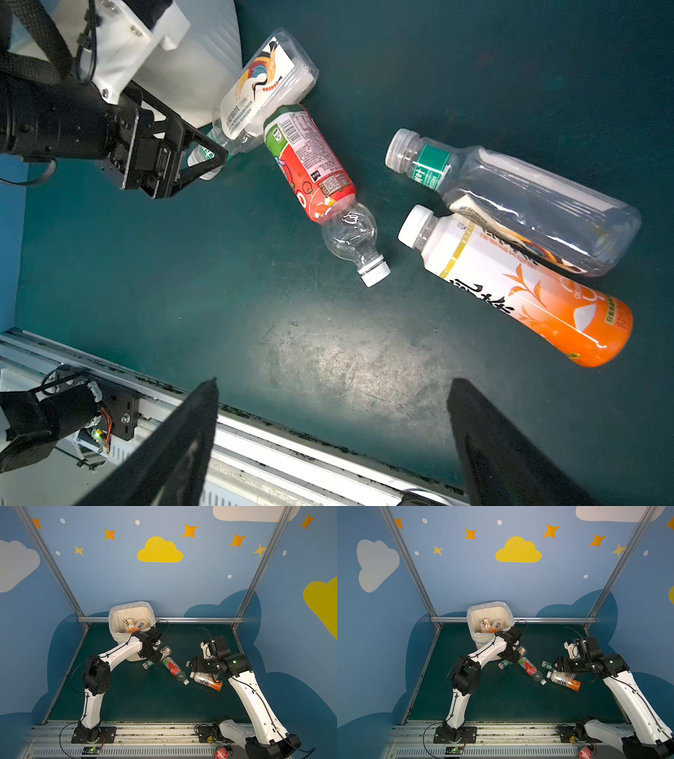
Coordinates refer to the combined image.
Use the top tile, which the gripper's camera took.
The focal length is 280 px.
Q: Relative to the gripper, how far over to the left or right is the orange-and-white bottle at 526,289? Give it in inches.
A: That's 6.5 inches to the right.
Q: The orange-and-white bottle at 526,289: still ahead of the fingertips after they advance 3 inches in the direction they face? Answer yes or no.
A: yes
